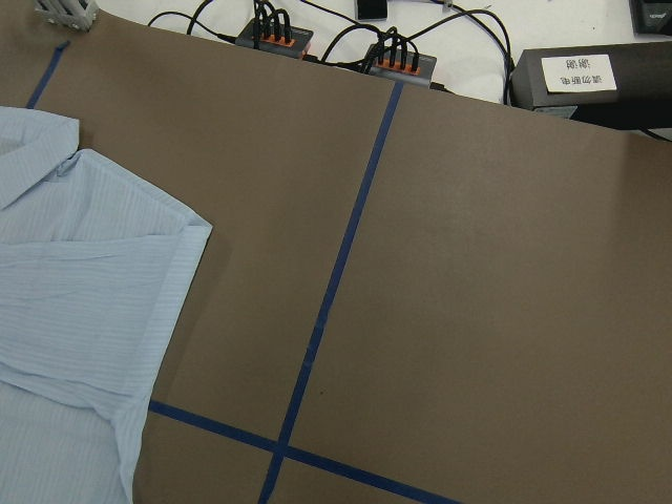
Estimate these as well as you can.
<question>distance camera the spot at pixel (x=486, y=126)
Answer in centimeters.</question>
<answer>52.2 cm</answer>
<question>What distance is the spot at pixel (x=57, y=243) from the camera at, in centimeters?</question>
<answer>50.5 cm</answer>
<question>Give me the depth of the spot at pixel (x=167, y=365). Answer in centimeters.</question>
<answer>46.4 cm</answer>
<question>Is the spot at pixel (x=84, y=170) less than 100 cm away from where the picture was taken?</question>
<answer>yes</answer>
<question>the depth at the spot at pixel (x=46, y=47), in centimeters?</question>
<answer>58.2 cm</answer>
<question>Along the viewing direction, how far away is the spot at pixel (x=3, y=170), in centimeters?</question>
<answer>53.3 cm</answer>
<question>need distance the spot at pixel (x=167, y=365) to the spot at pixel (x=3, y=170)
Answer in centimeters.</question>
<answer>29.4 cm</answer>
